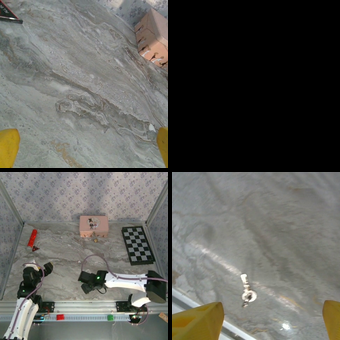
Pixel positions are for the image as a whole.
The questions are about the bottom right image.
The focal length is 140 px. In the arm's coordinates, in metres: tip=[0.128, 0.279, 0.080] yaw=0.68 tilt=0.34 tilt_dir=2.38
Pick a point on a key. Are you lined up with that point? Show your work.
Key: pixel (246, 290)
Where the gripper would land: (275, 280)
Error right in the image ≈ -0.035 m
Error up in the image ≈ -0.012 m
Image right, in the arm's axes = (cos(yaw), sin(yaw)) = (cos(0.68), sin(0.68)) = (0.778, 0.629)
Image up, in the arm's axes = (-sin(yaw), cos(yaw)) = (-0.629, 0.778)
Move = error right × image right + error up × image up = -0.035 × (0.778, 0.629) + (-0.012) × (-0.629, 0.778) = (-0.020, -0.031) m
Goal = tip + move = (0.128, 0.279) + (-0.020, -0.031) = (0.108, 0.248) m
Distance to move = √((-0.020)² + (-0.031)²) = 0.037 m
Lined up (within 0.02 m)? 0.037 ≥ 0.02, so no
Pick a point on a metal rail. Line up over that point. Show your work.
Metal rail: pixel (180, 296)
Where the gripper would land: (275, 280)
Error right in the image ≈ -0.117 m
Error up in the image ≈ -0.020 m
Image right, in the arm's axes = (cos(yaw), sin(yaw)) = (cos(0.68), sin(0.68)) = (0.778, 0.629)
Image up, in the arm's axes = (-sin(yaw), cos(yaw)) = (-0.629, 0.778)
Move = error right × image right + error up × image up = -0.117 × (0.778, 0.629) + (-0.020) × (-0.629, 0.778) = (-0.078, -0.089) m
Goal = tip + move = (0.128, 0.279) + (-0.078, -0.089) = (0.050, 0.190) m
Distance to move = √((-0.078)² + (-0.089)²) = 0.118 m
Already lined up (within 0.02 m)? 0.118 ≥ 0.02, so no
